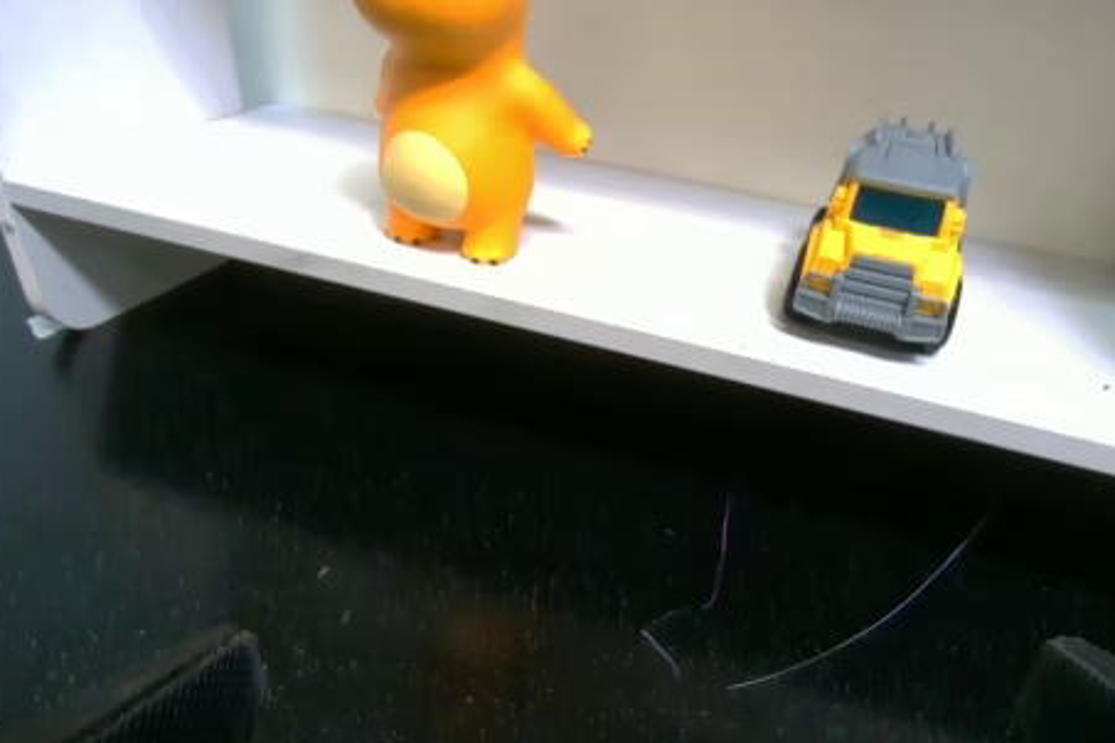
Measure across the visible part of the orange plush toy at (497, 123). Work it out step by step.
Actual size ≈ 7.8 cm
Opposite edges: (382, 138), (575, 113)
Size in pixels = √((575 − 382)² + (138 − 113)²) = 195 px
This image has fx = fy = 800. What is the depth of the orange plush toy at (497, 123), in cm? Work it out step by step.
Depth = focal length × actual size ÷ size in pixels = 800 × 7.8 ÷ 195 = 32.0 cm
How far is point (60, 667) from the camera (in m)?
0.26
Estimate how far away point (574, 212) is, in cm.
40.5
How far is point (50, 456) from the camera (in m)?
0.35
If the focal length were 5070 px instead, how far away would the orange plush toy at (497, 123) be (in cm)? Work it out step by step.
Depth = focal length × actual size ÷ size in pixels = 5070 × 7.8 ÷ 195 = 202.8 cm
